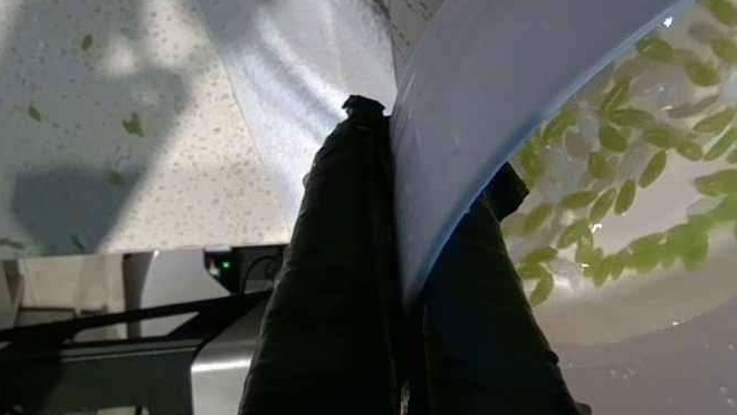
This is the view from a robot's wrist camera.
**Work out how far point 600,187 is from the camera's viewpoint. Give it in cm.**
Approximately 16.3 centimetres

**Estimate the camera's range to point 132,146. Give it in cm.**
Approximately 38.2 centimetres

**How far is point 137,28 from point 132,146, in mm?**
Approximately 66 millimetres

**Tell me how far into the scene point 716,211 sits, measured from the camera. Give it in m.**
Approximately 0.168 metres

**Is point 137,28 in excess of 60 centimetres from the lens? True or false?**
False

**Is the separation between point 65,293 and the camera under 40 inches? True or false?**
False

